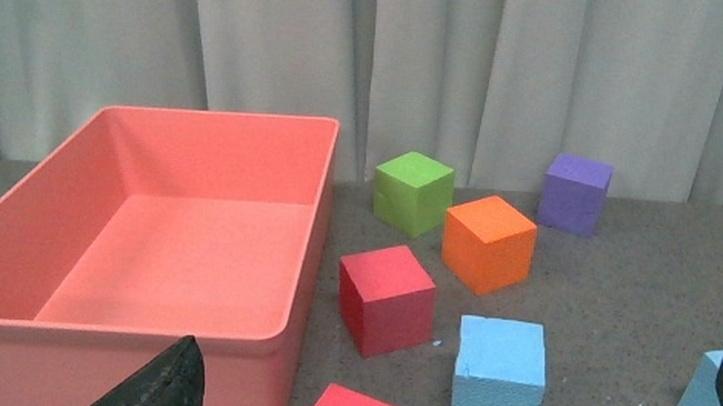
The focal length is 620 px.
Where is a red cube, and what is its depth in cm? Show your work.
Position in the image: (385, 286)
Edge pixels: (377, 249), (397, 349)
Size in pixels = √((397 - 377)² + (349 - 249)²) = 102 px
Physical size ≈ 8.3 cm
Distance from the camera = focal length × physical size / size in pixels = 620 × 8.3 / 102 = 50.5 cm
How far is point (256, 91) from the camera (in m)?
0.701
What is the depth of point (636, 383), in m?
0.488
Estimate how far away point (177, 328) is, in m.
0.517
